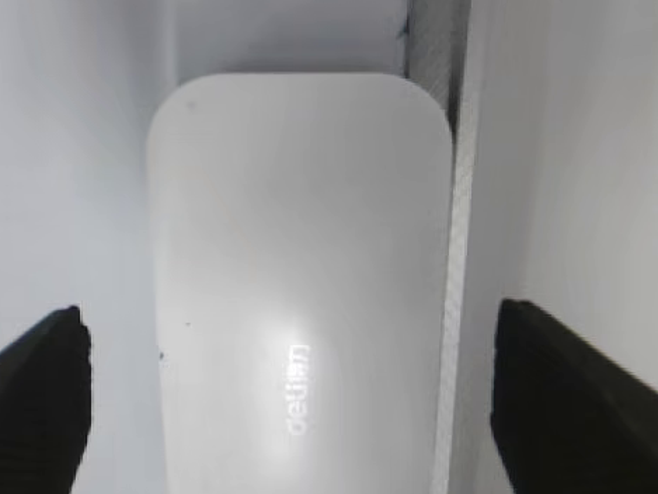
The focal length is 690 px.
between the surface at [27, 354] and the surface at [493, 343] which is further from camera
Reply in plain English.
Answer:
For the surface at [27, 354] versus the surface at [493, 343], the deeper object is the surface at [493, 343].
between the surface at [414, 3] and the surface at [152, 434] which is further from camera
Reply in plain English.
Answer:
For the surface at [414, 3] versus the surface at [152, 434], the deeper object is the surface at [152, 434].
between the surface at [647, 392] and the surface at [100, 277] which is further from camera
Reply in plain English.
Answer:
For the surface at [647, 392] versus the surface at [100, 277], the deeper object is the surface at [100, 277].
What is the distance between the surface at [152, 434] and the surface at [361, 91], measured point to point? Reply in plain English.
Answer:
The surface at [152, 434] and the surface at [361, 91] sit about 12.4 cm from each other.
